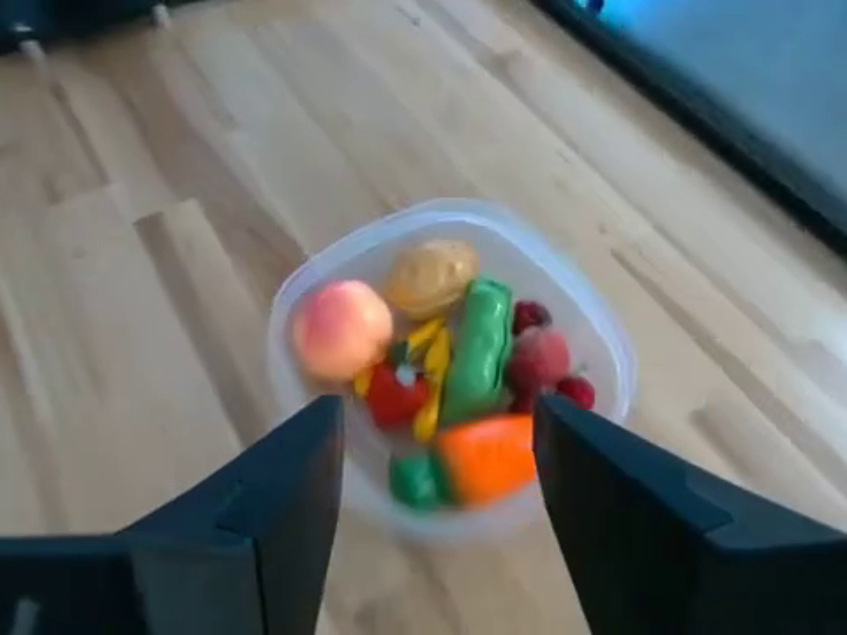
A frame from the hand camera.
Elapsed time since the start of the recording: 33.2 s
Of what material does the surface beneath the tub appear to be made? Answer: The surface appears to be made of light-coloured wood.
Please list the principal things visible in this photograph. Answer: The photograph shows a wooden surface, two dark gripper fingers, and a translucent tub holding toy fruits and vegetables.
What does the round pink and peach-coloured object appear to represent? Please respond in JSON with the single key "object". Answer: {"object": "peach"}
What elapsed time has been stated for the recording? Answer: 33.2 seconds
Compute the distance from the fingertips to the container at pixel [424, 210]. Round it. Answer: around 31 centimeters
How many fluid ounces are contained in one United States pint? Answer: One United States pint contains 16 United States fluid ounces.
